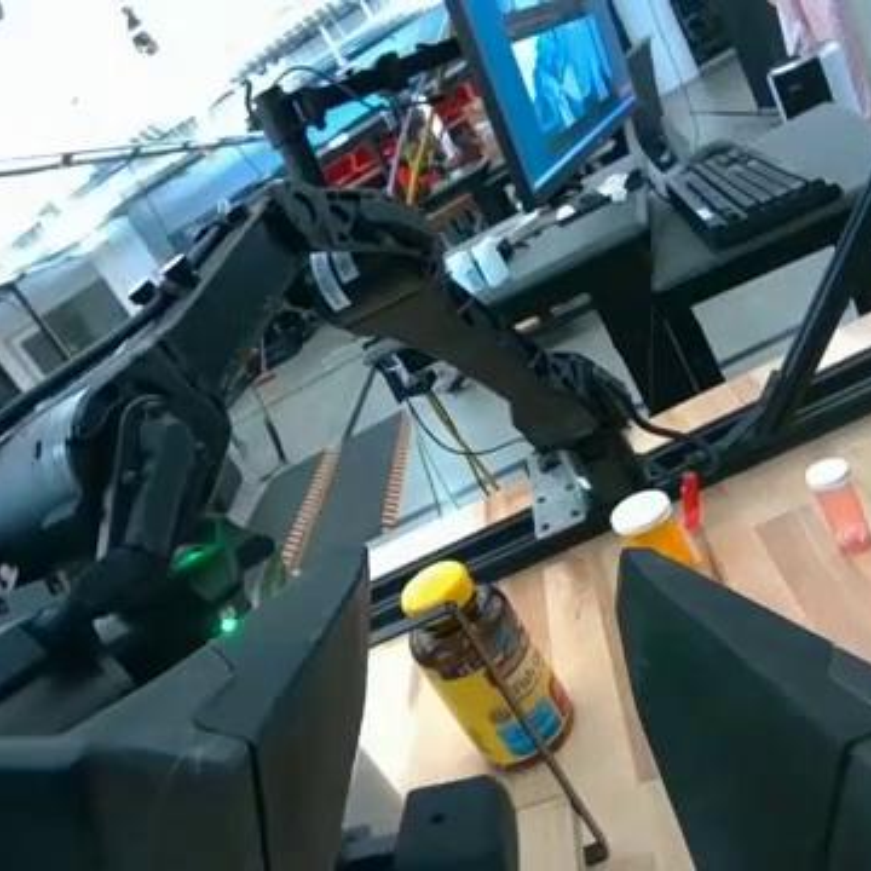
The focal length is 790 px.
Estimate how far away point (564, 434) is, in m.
0.654
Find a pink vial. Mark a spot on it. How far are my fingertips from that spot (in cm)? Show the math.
Where the fingertips would meet: at (498, 580), depth ≈ 11.0 cm
Pink vial: at (831, 482), depth ≈ 51.6 cm
Forward = object depth - fingertip depth = 51.6 - 11.0 = 40.6 cm
Right of the fingertips ≈ 25.8 cm
Down from the fingertips ≈ 0.7 cm
Distance = √(forward² + right² + down²) = √(40.6² + 25.8² + 0.7²) = 48.1 cm
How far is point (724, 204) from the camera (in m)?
1.045
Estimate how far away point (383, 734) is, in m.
0.627
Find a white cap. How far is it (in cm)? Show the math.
Position in the image: (642, 511)
Edge pixels: (612, 526), (668, 498)
Apparent size = √((668 - 612)² + (526 - 498)²) = 63 px
Real size ≈ 4.6 cm
Depth = focal length × real size / apparent size = 790 × 4.6 / 63 = 57.7 cm
